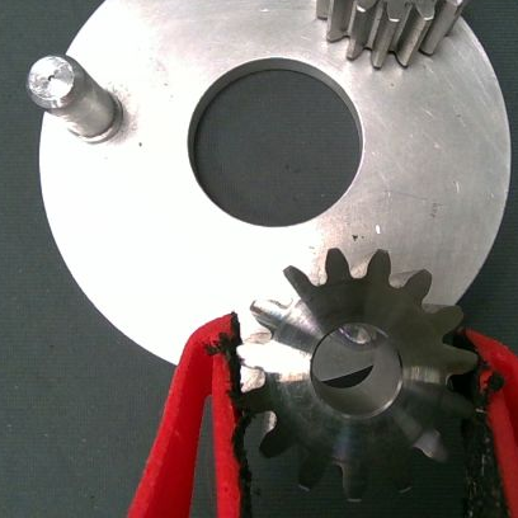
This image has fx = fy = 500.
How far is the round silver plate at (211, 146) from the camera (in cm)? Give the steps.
True size ~ 12.9 cm
Edge pixels: (42, 183), (497, 85)
Apparent size = sqrt((497 - 42)**2 + (183 - 85)**2) = 465 px
Depth = focal length * true size / apparent size = 500 * 12.9 / 465 = 13.9 cm
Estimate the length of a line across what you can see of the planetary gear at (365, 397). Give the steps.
True size ~ 3.6 cm
Edge pixels: (325, 272), (394, 484)
Apparent size = sqrt((394 - 325)**2 + (484 - 272)**2) = 223 px
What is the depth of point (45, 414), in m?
0.13
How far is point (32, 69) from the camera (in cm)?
11.2
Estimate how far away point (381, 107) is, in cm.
13.8
